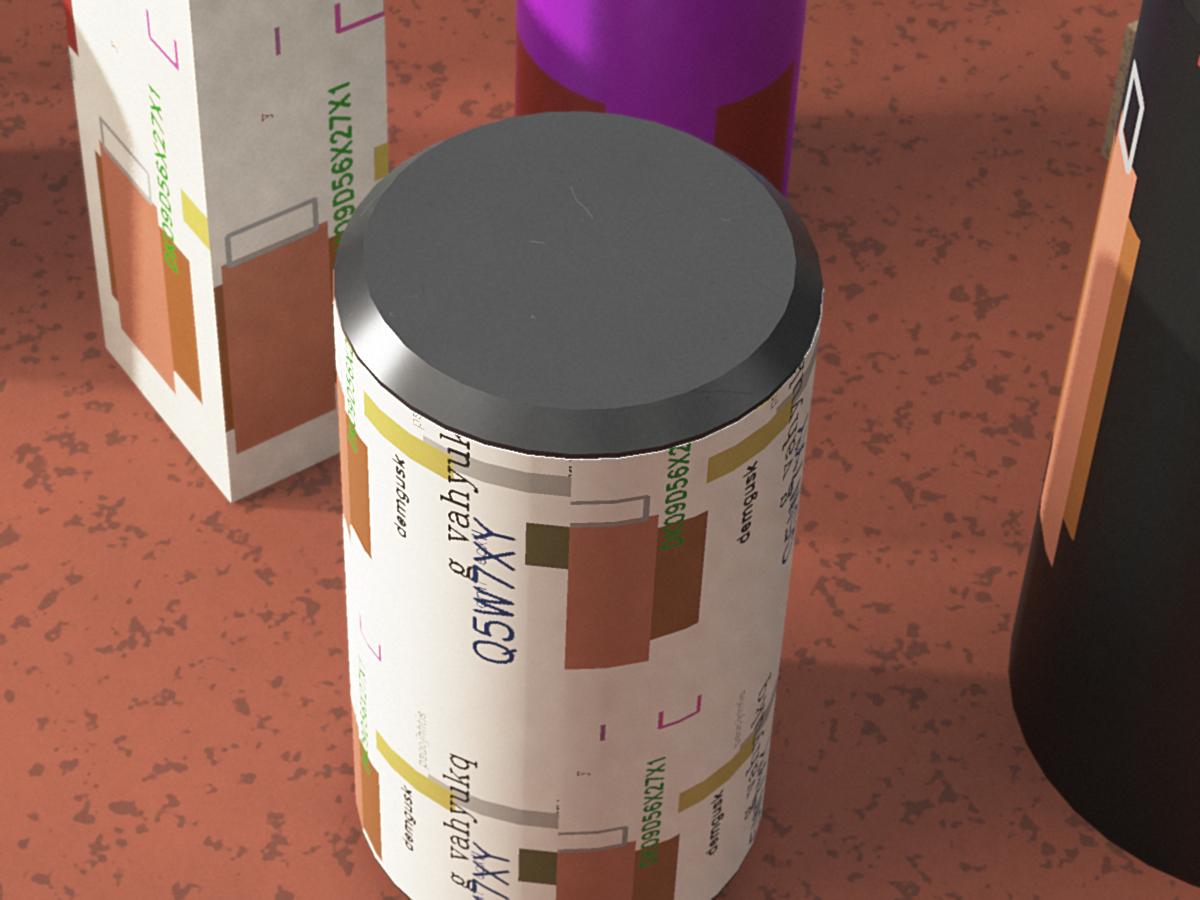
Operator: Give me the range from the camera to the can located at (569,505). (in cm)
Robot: 39.1 centimeters
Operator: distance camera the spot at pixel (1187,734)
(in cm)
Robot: 46.2 centimeters
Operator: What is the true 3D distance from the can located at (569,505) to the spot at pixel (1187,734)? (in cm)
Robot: 12.3 centimeters
